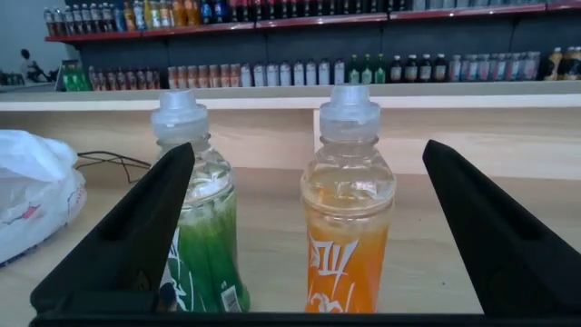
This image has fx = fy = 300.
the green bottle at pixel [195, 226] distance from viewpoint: 0.22 m.
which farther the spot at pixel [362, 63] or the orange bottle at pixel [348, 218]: The spot at pixel [362, 63].
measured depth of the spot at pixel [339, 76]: 1.88 m.
